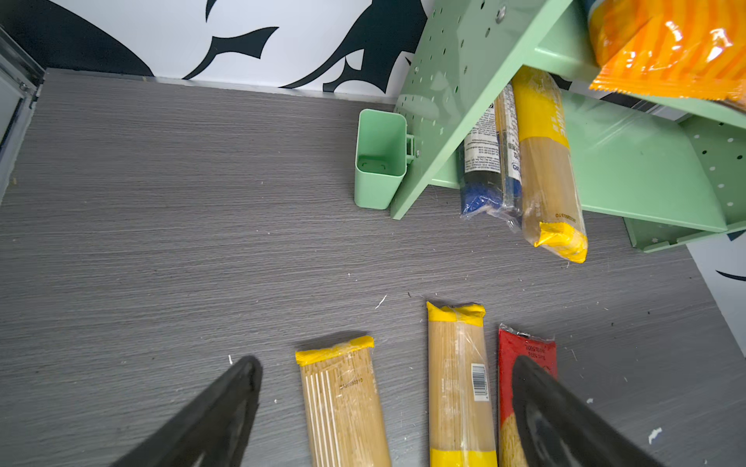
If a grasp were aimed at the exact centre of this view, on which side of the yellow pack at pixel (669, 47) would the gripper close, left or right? Left
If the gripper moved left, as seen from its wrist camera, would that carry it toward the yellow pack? No
